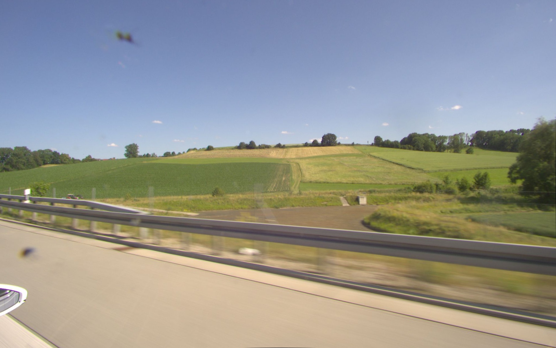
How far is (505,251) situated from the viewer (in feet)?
78.1

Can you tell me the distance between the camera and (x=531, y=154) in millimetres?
60104

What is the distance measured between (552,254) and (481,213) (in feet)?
102

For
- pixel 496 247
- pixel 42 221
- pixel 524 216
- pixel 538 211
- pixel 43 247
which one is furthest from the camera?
pixel 538 211

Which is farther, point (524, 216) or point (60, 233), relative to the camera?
point (524, 216)

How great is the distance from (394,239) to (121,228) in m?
37.9

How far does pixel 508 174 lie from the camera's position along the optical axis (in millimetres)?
63219

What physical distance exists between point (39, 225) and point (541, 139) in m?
80.3

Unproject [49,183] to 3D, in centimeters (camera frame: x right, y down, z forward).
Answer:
(-2245, 43, 2791)

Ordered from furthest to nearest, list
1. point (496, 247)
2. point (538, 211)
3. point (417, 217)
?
1. point (538, 211)
2. point (417, 217)
3. point (496, 247)

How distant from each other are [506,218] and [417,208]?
48.0 ft

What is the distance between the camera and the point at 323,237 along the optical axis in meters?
41.5

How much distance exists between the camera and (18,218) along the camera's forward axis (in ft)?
39.5

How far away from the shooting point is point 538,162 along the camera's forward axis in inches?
2223

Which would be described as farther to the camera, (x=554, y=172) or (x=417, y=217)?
(x=554, y=172)

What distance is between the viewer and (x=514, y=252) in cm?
2311

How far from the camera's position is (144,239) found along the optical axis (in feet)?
23.9

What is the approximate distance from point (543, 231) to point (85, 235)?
1846 inches

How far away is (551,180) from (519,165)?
8711 mm

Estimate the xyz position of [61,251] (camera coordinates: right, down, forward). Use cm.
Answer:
(-472, 152, 619)

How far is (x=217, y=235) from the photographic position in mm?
5539

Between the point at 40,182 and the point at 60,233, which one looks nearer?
the point at 60,233

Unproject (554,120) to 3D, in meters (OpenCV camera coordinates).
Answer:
(54.31, -11.17, 55.96)
